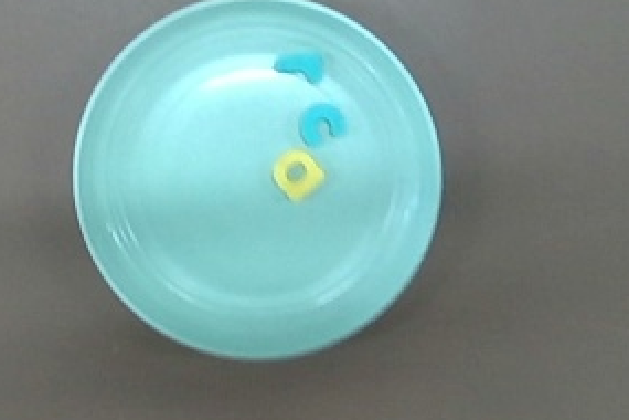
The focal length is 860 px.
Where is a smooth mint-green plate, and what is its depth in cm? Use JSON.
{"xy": [250, 259], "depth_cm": 48.4}
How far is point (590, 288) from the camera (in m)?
0.482
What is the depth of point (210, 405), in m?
0.508
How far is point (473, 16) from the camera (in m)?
0.460
